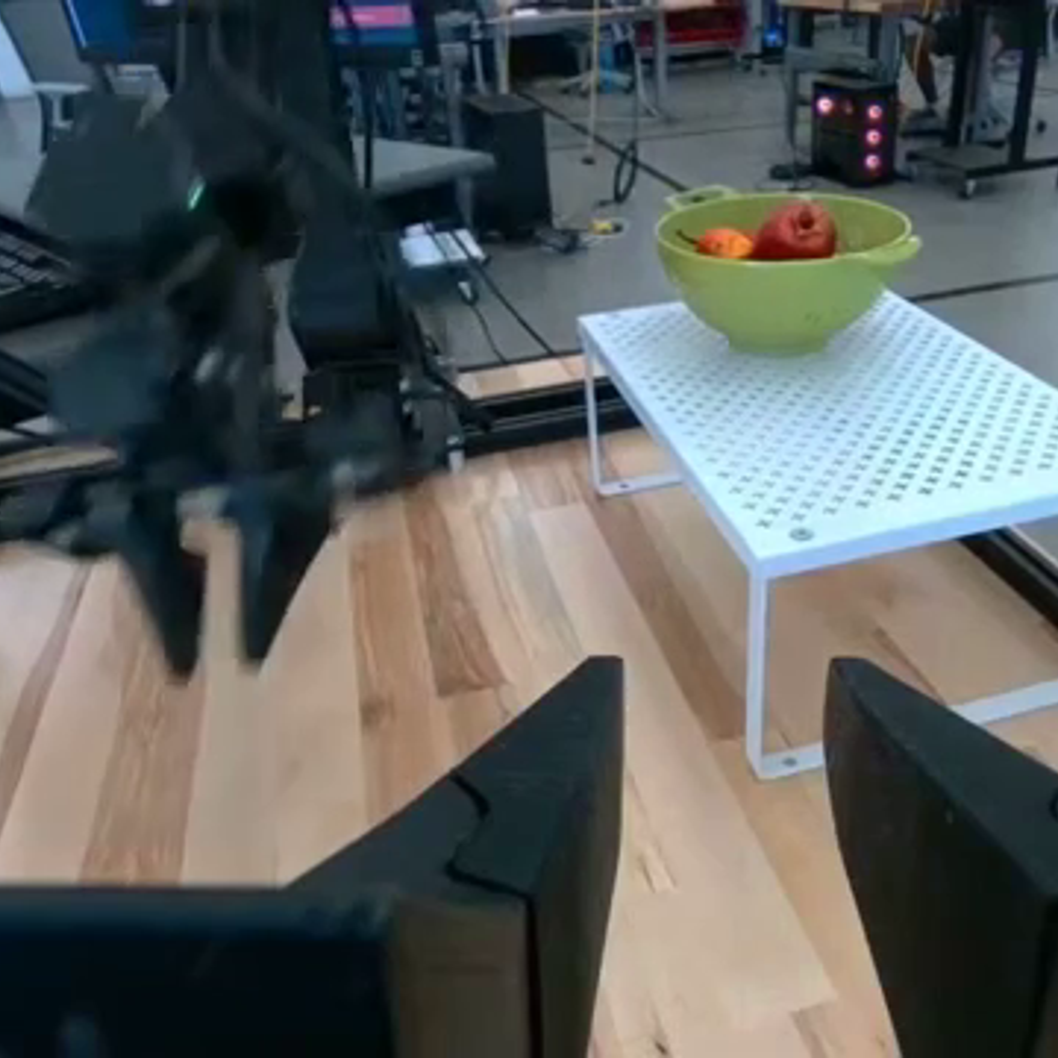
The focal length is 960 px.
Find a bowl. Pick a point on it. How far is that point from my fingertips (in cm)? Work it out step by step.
Where the fingertips would meet: at (734, 692), depth ≈ 10.9 cm
Bowl: at (774, 304), depth ≈ 52.9 cm
Forward = object depth - fingertip depth = 52.9 - 10.9 = 42.0 cm
Right of the fingertips ≈ 6.3 cm
Down from the fingertips ≈ -14.4 cm
Distance = √(forward² + right² + down²) = √(42.0² + 6.3² + (-14.4)²) = 44.8 cm
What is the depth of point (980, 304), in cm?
362.8
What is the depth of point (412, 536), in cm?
68.7
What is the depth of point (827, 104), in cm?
453.6
